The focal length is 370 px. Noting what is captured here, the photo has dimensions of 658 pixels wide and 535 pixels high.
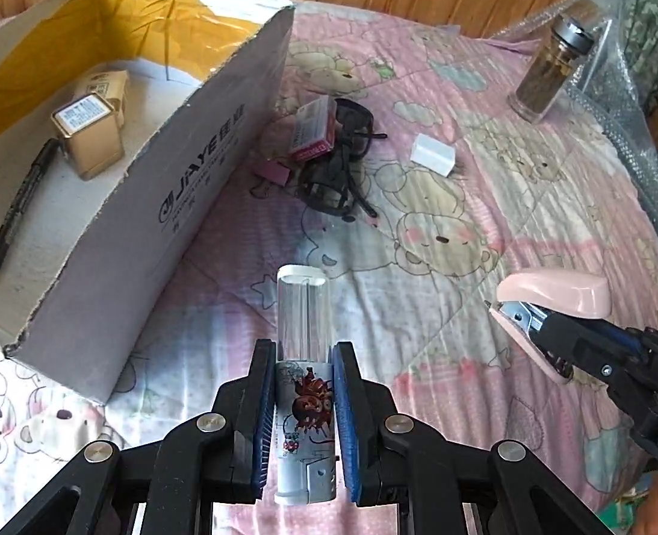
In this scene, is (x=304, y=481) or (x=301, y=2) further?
(x=301, y=2)

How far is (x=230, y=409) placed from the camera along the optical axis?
0.086 metres

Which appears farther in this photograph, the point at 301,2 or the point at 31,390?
the point at 301,2

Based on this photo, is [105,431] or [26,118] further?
[26,118]

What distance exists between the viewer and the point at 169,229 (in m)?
0.194

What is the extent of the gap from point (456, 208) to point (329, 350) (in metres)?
0.265

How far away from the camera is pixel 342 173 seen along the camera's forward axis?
0.969 feet

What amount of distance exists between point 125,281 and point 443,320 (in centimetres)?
22.2

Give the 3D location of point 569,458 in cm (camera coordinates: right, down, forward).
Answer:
(21.0, 16.5, 24.0)

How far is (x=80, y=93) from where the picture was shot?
26.6 centimetres

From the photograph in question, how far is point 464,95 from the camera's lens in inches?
18.50

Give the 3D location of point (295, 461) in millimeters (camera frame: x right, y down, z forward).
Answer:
(-9, 59, 102)

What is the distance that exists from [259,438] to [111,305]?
11.6 cm

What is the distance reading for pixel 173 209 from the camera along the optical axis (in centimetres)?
18.9

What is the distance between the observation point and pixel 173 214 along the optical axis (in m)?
0.192

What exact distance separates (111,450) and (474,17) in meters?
0.853

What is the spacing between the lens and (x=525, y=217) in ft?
1.209

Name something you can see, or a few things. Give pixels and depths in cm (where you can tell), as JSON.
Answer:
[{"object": "clear-capped glue stick", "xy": [302, 315]}, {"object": "glass bottle", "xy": [551, 71]}, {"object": "pink binder clip", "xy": [274, 170], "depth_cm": 30.0}, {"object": "open cardboard box", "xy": [198, 158], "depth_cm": 19.5}, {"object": "white charger", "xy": [434, 155], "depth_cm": 34.8}, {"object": "black marker", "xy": [21, 206], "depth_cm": 21.5}]
